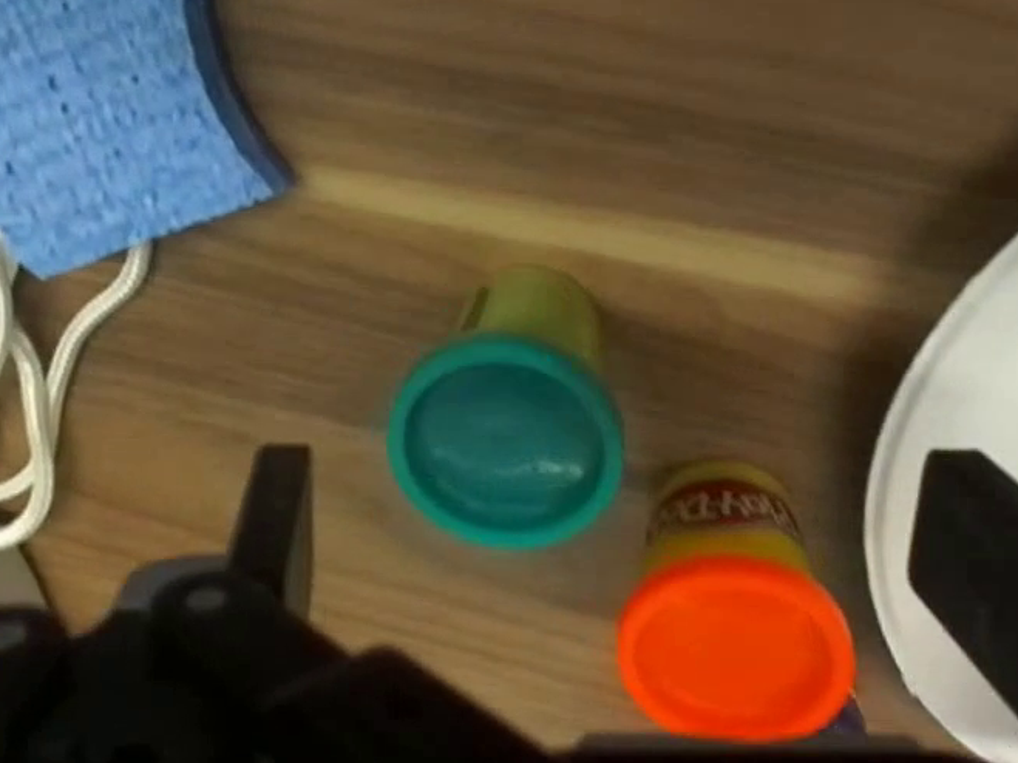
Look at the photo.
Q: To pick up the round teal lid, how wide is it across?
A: 5.0 centimeters
